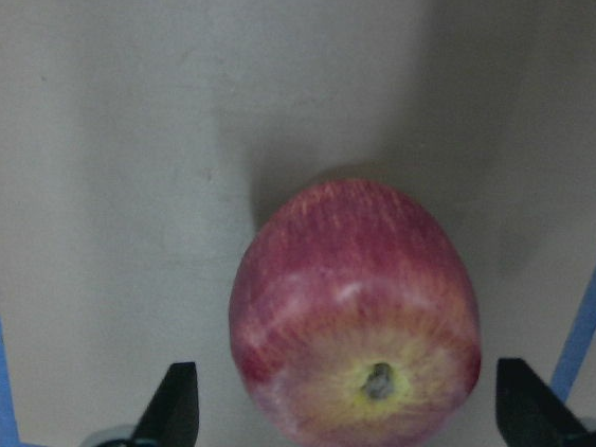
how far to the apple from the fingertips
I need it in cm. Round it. 5 cm
